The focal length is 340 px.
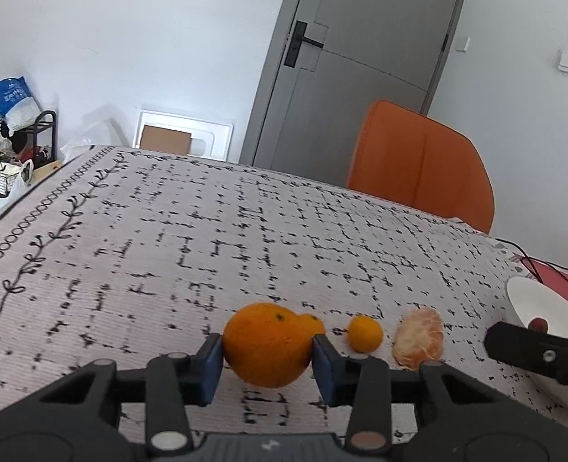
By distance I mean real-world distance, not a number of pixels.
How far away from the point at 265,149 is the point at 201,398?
1627 millimetres

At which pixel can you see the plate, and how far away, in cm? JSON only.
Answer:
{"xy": [547, 296], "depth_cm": 32.1}

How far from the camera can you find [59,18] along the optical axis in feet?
3.794

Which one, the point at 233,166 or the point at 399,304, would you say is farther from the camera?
the point at 233,166

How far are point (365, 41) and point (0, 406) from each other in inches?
69.38

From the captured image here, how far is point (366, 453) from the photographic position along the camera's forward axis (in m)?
0.054

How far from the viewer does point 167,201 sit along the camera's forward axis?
31.5 centimetres

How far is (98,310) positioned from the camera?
172 mm

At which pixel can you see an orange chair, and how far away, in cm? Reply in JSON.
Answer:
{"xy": [420, 167], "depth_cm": 79.9}

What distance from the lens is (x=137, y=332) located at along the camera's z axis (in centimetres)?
17.0

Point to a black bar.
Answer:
(560,362)

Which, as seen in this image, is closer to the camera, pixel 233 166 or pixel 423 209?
pixel 233 166

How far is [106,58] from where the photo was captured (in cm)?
132.5

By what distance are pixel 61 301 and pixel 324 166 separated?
1639 mm

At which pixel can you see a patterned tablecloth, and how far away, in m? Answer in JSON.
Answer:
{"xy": [181, 248], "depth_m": 0.252}

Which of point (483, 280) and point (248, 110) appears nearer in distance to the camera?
point (483, 280)

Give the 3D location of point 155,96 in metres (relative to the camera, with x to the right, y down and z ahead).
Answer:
(-0.603, -0.658, 1.463)

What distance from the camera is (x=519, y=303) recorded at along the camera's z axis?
0.987 ft

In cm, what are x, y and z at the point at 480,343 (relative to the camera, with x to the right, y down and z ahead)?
(17.7, 9.6, 25.5)

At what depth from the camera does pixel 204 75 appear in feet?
4.765

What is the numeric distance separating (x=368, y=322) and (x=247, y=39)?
1.535 m
